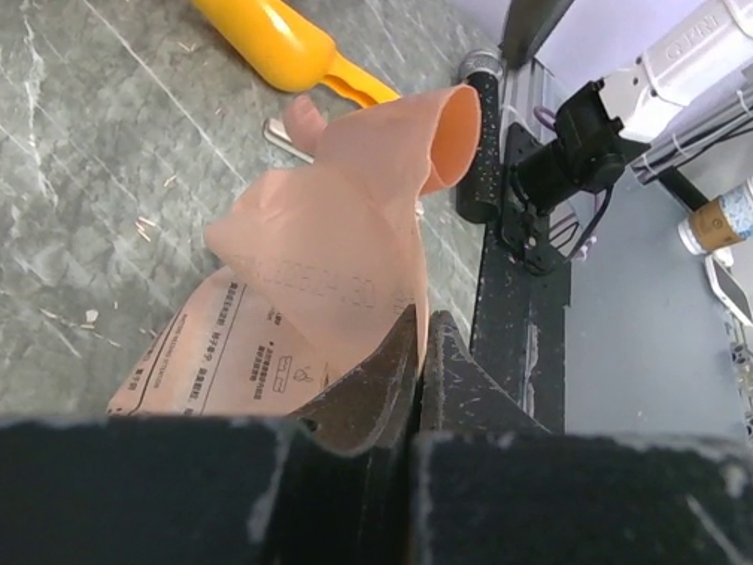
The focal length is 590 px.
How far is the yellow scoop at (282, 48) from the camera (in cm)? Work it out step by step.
True size ≈ 5.4 cm
Edges: (262, 76), (305, 19)
Size in the image = √((305 - 262)² + (76 - 19)²) = 71 px
Depth = focal length × true size / size in the image = 590 × 5.4 / 71 = 44.9 cm
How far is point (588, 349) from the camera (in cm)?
61.0
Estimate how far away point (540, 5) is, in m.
0.166
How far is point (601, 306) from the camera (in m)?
0.671
